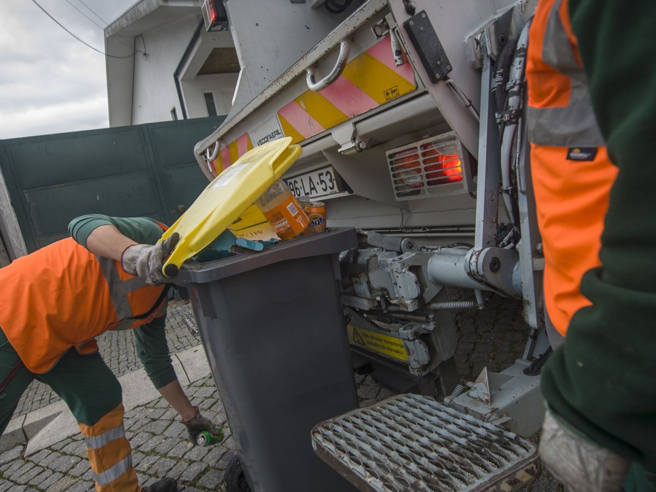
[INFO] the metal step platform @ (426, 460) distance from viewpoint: 1023 mm
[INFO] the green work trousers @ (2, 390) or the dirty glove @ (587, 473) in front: the dirty glove
